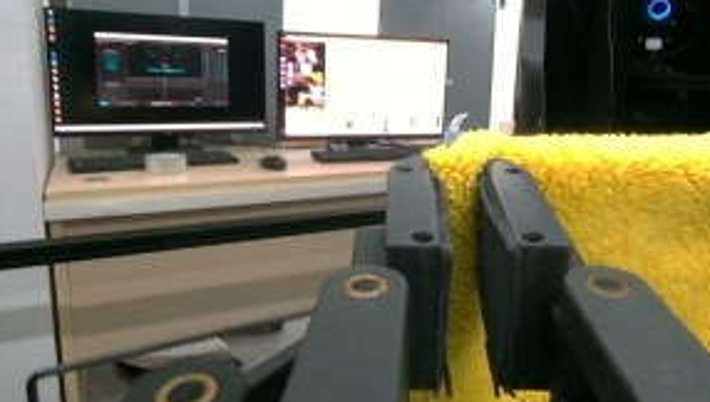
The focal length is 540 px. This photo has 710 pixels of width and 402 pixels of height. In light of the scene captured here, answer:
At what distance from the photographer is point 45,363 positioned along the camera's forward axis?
50.94 inches

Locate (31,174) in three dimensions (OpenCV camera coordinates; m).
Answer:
(-0.681, -0.057, 1.192)

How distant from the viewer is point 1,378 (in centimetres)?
126.0

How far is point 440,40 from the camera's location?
1907 mm

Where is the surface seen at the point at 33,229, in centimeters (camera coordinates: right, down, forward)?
(-68.7, 5.9, 121.9)

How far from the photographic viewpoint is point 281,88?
1.775m

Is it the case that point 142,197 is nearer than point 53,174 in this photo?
Yes

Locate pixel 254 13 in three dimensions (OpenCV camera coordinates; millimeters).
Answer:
(-357, -674, 1935)

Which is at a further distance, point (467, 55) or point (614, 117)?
point (467, 55)

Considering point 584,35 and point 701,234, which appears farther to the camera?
point 584,35

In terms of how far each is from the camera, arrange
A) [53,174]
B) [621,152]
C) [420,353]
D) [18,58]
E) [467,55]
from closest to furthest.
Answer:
[420,353] < [621,152] < [18,58] < [53,174] < [467,55]

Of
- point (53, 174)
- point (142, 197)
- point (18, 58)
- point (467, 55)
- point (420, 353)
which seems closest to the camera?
point (420, 353)

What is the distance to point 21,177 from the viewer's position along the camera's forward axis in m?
1.187

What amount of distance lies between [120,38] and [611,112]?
55.66 inches

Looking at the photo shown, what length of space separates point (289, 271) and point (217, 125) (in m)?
0.542

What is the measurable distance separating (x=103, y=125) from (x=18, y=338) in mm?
631

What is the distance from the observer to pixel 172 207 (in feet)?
4.301

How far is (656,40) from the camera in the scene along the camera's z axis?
1.403 meters

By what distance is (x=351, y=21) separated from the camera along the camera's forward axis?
486.8cm

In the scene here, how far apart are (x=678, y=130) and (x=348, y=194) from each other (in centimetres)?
94.1

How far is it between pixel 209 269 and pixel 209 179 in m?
0.235

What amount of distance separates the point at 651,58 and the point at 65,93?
1.649 m

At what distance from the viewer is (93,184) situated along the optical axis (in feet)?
4.291
